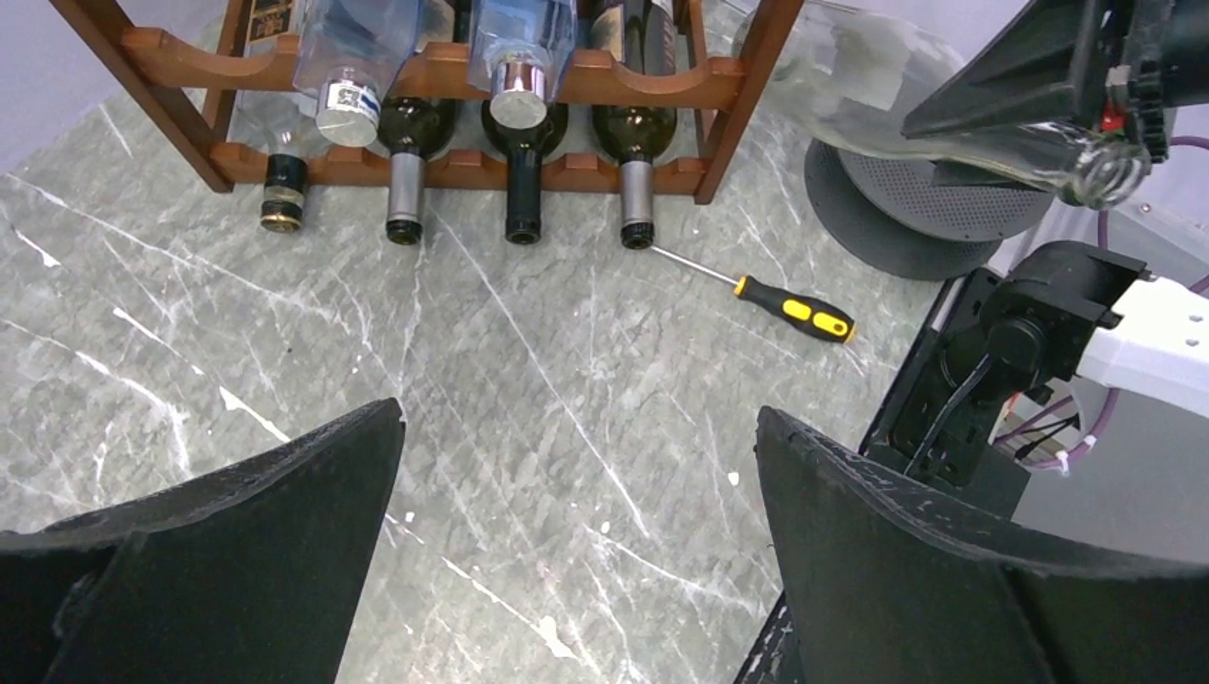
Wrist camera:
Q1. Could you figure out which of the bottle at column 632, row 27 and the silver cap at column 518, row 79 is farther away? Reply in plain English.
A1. Between the bottle at column 632, row 27 and the silver cap at column 518, row 79, the object deeper in the scene is the bottle.

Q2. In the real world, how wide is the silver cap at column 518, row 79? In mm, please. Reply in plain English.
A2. To fit around the silver cap at column 518, row 79, the fingers should spread 31 millimetres.

